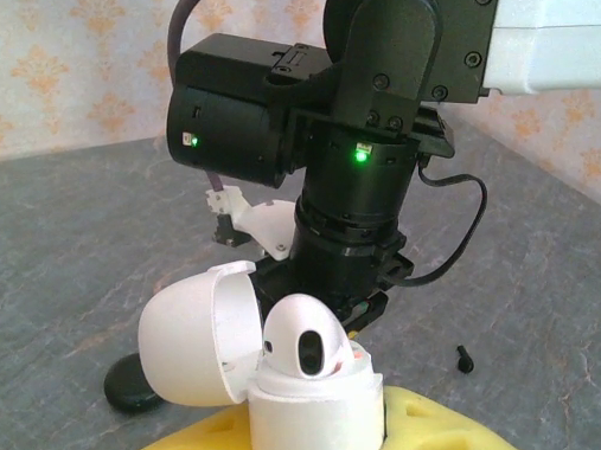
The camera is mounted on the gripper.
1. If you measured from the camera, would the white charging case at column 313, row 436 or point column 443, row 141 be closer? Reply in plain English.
The white charging case at column 313, row 436 is closer.
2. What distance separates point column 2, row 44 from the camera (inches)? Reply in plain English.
I'd estimate 20.4 in.
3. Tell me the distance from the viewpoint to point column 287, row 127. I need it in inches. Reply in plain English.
About 9.0 in from the camera.
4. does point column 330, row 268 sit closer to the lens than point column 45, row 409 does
yes
